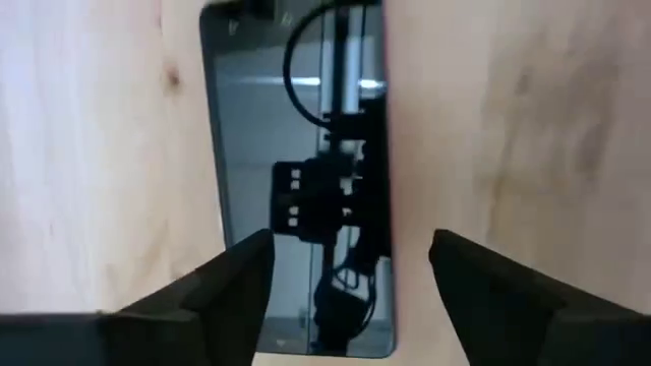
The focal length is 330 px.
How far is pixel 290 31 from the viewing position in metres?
0.130

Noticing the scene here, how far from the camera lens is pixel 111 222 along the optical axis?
16.0 centimetres

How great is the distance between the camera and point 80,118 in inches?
6.08

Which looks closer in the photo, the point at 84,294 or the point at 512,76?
the point at 512,76

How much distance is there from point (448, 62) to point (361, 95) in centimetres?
3.5

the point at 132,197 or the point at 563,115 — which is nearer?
the point at 563,115

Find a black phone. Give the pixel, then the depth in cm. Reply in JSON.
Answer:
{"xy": [300, 153], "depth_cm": 13.7}

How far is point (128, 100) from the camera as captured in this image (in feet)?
0.489

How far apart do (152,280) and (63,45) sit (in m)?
0.117

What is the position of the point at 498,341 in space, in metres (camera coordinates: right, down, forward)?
(0.038, 0.035, 0.074)

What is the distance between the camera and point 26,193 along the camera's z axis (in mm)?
166

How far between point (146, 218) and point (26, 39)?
10.0 cm

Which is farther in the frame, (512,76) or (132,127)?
(132,127)

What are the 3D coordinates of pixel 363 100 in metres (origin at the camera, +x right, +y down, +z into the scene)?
(0.014, -0.034, 0.130)

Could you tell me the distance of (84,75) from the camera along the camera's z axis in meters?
0.151

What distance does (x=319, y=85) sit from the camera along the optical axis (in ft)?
0.431

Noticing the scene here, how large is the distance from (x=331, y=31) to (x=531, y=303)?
11.2 centimetres

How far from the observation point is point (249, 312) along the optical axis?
7.9cm
